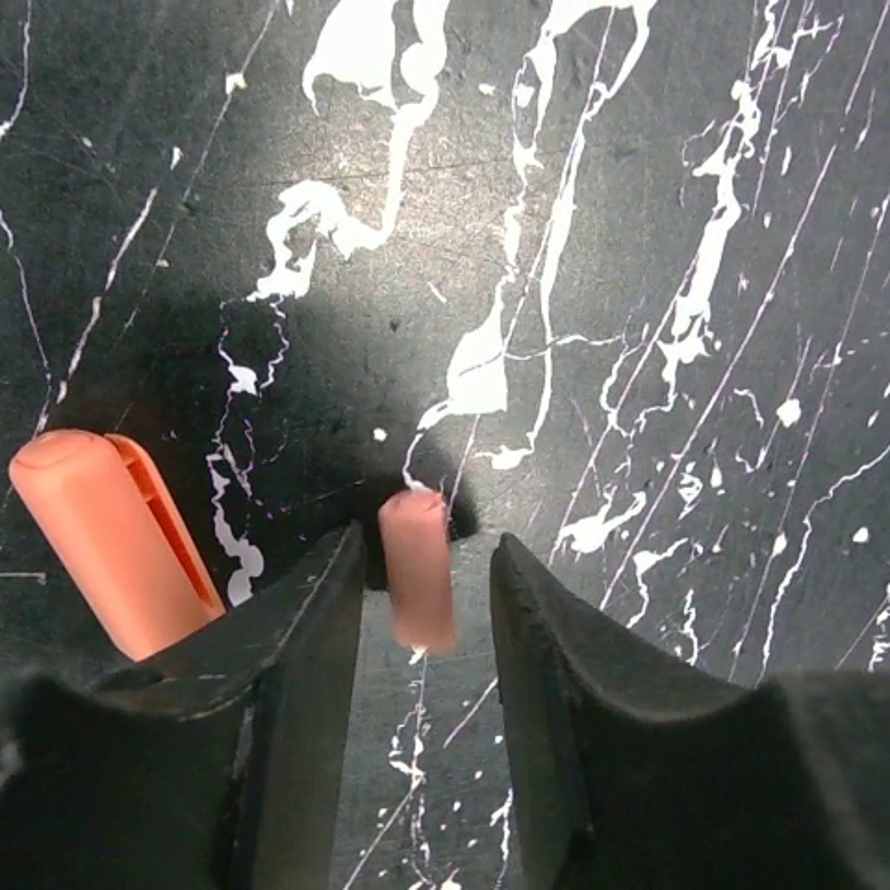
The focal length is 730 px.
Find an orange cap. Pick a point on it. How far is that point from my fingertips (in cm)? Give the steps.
Where the fingertips would meet: pixel (423, 542), depth ≈ 14.9 cm
Orange cap: pixel (93, 490), depth ≈ 11.2 cm
Ahead = object depth - fingertip depth = 11.2 - 14.9 = -3.7 cm
Right of the fingertips ≈ -5.0 cm
Down from the fingertips ≈ -1.3 cm
Total distance = √(ahead² + right² + down²) = √((-3.7)² + (-5.0)² + (-1.3)²) = 6.4 cm
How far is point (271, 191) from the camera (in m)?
0.123
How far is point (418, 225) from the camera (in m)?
0.132
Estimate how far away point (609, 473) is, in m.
0.162
